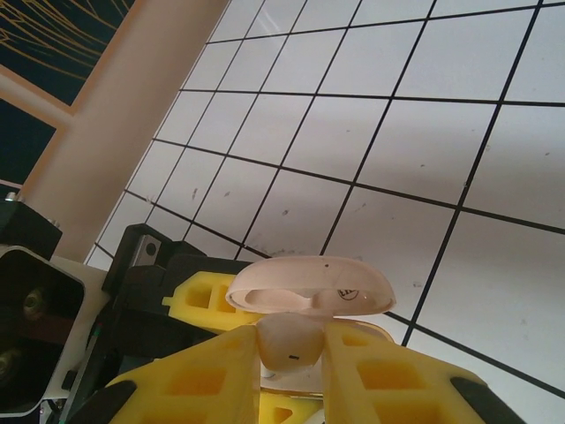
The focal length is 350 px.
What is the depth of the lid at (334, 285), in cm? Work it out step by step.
Physical span ≈ 4.9 cm
Opposite edges: (233, 282), (391, 288)
Span in pixels = √((391 - 233)² + (288 - 282)²) = 158 px
Distance from the camera = focal length × physical span / span in pixels = 350 × 4.9 / 158 = 10.9 cm
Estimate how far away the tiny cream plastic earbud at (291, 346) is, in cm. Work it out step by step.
Physical span ≈ 1.4 cm
Opposite edges: (288, 313), (294, 371)
Span in pixels = √((294 - 288)² + (371 - 313)²) = 58 px
Distance from the camera = focal length × physical span / span in pixels = 350 × 1.4 / 58 = 8.4 cm
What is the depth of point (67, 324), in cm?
11.9
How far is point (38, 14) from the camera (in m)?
0.513
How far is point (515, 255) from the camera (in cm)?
24.6
